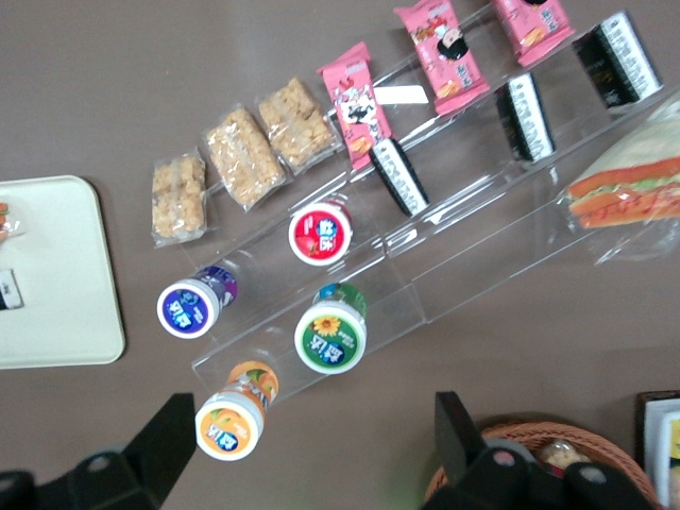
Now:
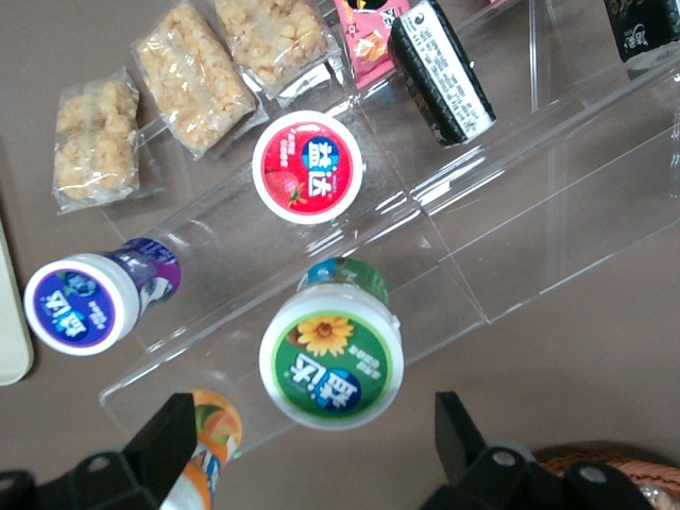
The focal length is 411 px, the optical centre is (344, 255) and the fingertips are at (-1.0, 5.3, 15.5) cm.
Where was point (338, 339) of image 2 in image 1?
[333, 328]
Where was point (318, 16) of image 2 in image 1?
[327, 121]
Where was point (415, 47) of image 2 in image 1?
[382, 164]
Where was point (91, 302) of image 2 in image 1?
[195, 307]
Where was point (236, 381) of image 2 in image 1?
[274, 356]
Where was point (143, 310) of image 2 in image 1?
[220, 312]
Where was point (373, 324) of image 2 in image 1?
[350, 321]
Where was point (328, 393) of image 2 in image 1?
[328, 355]
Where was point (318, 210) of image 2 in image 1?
[325, 258]
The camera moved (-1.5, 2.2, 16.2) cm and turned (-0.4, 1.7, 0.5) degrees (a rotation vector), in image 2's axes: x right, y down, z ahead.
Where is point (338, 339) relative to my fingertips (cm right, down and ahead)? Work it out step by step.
Same point in image 1: (333, 328)
Lens distortion: small
Corrected for the turn = (333, 328) rotated by (0.4, -1.7, -0.5) degrees = (321, 325)
Disparity in x = 321 - 338 = -17 px
Pixels from centre = 321 - 344 = -23 px
Depth = (focal length * move right - pixels from centre * move ahead) / disparity = (411 * (-1.5) - (-23) * 16.2) / (-17) = (-616.5 - (-372.6)) / (-17) = -243.9 / (-17) = 14.3 cm
Right of the camera = (x - centre x) * depth / focal length = (338 - 344) * 14.3 / 411 = -0.2 cm
Down from the camera = (y - centre y) * depth / focal length = (339 - 255) * 14.3 / 411 = 2.9 cm
From the fingertips = (right, down, depth) - fingertips = (-0.2, 2.9, 14.3) - (-1.0, 5.3, 15.5) = (0.8, -2.4, -1.2) cm
Between the fingers? no
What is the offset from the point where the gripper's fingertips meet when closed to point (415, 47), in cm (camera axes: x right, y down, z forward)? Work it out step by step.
Same point in image 1: (382, 164)
Lens distortion: small
Corrected for the turn = (382, 164) rotated by (0.4, -1.7, -0.5) degrees = (369, 161)
Disparity in y = 161 - 47 = 114 px
Pixels from centre = 161 - 255 = -94 px
Depth = (focal length * move down - pixels from centre * move ahead) / disparity = (411 * 2.2 - (-94) * 16.2) / 114 = (904.2 - (-1522.8)) / 114 = 2427 / 114 = 21.3 cm
Right of the camera: about 3.7 cm
Down from the camera: about -11.0 cm
From the fingertips = (right, down, depth) - fingertips = (3.7, -11.0, 21.3) - (-1.0, 5.3, 15.5) = (4.7, -16.3, 5.8) cm
Between the fingers? no
